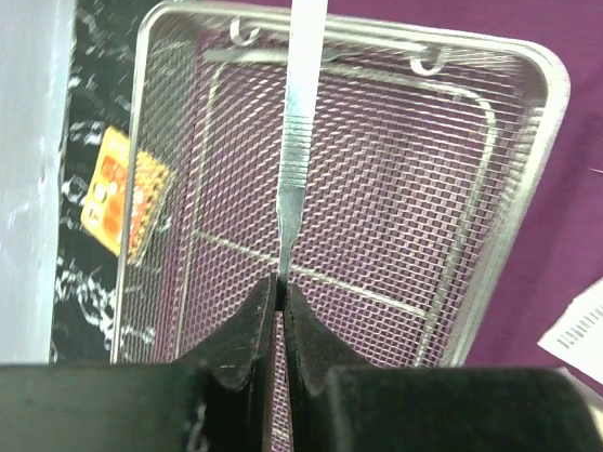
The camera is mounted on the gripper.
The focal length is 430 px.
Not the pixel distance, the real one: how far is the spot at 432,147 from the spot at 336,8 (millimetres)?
116 mm.
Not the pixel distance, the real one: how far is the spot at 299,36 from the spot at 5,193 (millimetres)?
405 mm.
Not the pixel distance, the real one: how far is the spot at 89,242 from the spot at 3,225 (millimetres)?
83 mm.
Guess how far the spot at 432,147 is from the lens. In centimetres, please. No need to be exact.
28 cm.
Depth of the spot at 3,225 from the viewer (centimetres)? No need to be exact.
41 cm.
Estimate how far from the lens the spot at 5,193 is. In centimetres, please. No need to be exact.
40 cm.
